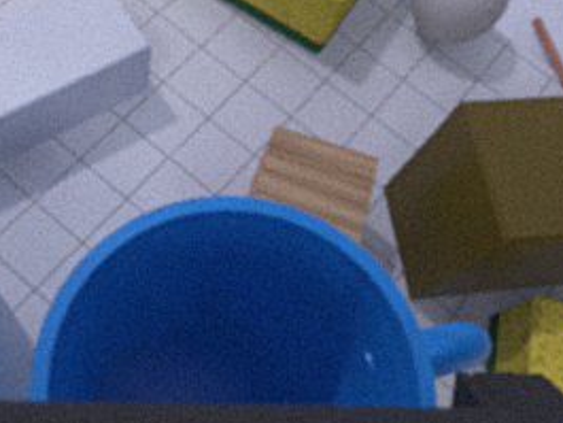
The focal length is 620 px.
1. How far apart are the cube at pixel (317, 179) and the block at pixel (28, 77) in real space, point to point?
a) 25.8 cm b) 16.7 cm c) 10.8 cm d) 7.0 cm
c) 10.8 cm
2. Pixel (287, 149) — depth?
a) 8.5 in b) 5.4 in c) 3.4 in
a) 8.5 in
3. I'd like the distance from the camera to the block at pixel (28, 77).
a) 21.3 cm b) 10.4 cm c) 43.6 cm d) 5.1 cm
a) 21.3 cm
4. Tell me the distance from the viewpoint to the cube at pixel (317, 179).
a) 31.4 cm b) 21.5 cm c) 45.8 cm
b) 21.5 cm
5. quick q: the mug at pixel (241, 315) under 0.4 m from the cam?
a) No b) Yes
b) Yes
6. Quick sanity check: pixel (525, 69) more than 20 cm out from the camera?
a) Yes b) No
a) Yes
